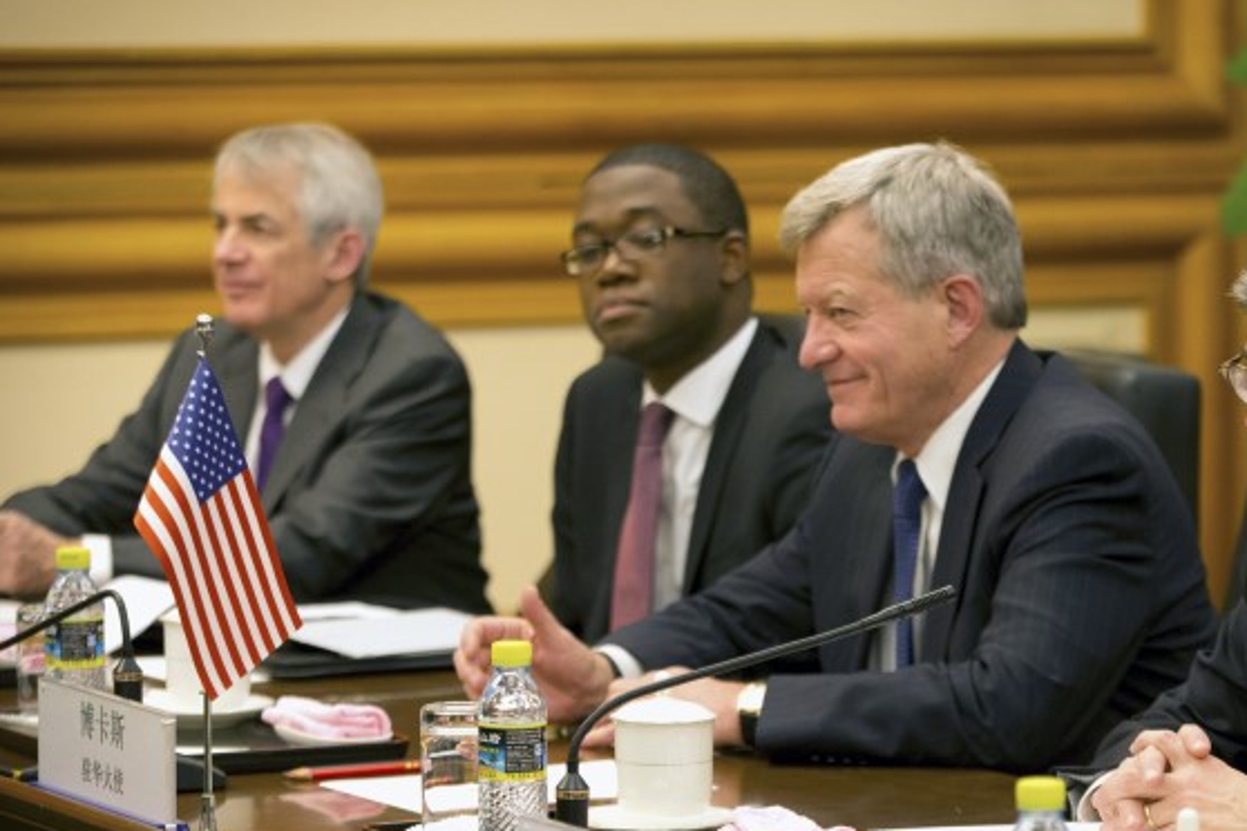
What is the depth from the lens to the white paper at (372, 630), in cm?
855.1
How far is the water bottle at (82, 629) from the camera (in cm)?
685.0
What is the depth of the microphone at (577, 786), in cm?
513.0
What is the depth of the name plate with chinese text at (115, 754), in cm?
601.8
